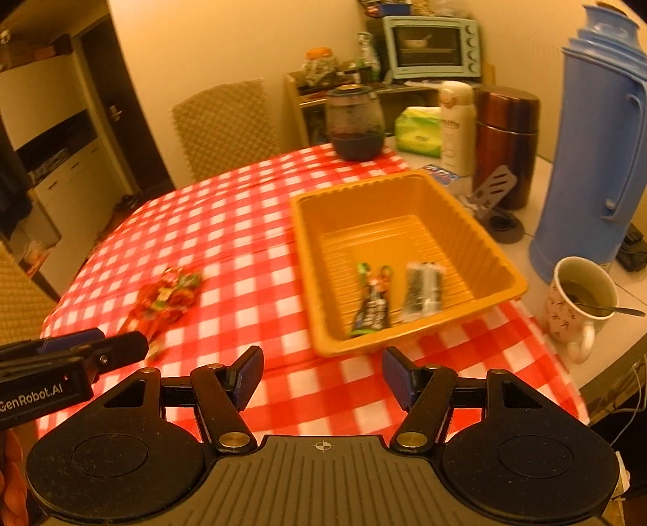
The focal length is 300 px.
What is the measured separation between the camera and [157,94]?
1141 millimetres

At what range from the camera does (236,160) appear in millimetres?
1248

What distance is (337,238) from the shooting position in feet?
1.489

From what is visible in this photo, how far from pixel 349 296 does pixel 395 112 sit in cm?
135.5

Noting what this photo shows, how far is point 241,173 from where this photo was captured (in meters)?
0.719

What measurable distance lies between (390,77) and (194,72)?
92.1cm

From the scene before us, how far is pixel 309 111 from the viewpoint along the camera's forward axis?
1132mm

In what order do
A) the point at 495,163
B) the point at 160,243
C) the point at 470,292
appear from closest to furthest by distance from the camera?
the point at 470,292 → the point at 495,163 → the point at 160,243

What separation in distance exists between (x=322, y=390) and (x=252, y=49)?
148.0 cm

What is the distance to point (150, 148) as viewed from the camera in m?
2.644

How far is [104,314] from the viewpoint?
0.438 metres

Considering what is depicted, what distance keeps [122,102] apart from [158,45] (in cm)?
194.2

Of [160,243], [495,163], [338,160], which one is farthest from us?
[338,160]

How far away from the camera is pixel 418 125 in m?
0.597

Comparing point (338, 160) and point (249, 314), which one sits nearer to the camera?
point (249, 314)

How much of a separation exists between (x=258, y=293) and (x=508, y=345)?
0.318 meters

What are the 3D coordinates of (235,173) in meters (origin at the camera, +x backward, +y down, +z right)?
(-0.726, -0.274, -0.222)

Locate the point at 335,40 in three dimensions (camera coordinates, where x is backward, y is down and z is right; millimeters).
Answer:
(-1117, -1143, 62)

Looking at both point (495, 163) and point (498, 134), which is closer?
point (498, 134)

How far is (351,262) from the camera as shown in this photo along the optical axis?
413 millimetres

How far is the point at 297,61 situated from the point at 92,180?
2301mm

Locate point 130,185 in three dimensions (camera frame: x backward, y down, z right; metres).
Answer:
(-2.768, -1.046, -2.129)

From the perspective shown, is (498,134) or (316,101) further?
(316,101)
